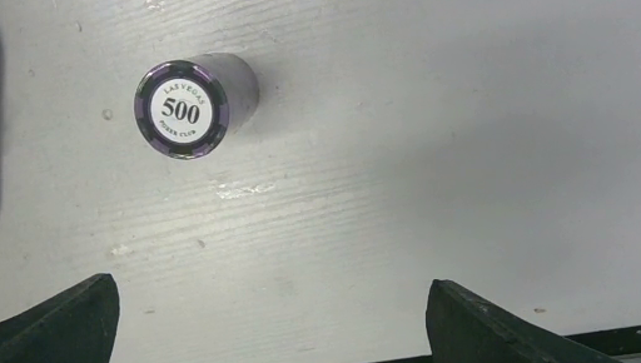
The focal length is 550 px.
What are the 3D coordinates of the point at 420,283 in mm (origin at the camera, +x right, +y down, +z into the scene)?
(55, 58, 306)

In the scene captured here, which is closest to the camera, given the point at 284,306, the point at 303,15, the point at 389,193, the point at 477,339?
the point at 477,339

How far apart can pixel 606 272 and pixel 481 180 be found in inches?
3.39

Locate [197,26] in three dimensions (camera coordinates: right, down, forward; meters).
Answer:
(-0.063, -0.078, 0.277)

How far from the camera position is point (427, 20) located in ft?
0.889

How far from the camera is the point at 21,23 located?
0.280 metres

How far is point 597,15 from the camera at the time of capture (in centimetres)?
26.7

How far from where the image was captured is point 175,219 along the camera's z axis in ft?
0.997

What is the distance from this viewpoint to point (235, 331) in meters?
0.321

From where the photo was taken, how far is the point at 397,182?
29.2 centimetres

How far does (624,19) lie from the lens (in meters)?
0.266

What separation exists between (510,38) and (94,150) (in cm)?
22.4

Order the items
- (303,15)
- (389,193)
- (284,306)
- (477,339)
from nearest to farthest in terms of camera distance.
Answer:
(477,339) < (303,15) < (389,193) < (284,306)

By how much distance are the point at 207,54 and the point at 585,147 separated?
0.193m

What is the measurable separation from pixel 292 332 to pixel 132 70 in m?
0.173

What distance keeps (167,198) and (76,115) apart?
6.6 cm

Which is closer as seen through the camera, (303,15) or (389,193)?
(303,15)

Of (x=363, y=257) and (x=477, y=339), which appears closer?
(x=477, y=339)

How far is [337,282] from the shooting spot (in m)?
0.309

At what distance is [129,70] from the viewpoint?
0.284m

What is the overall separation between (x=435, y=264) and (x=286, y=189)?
9.2cm

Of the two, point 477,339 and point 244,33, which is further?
point 244,33

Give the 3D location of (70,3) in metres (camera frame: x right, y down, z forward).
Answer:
(-0.129, -0.092, 0.276)
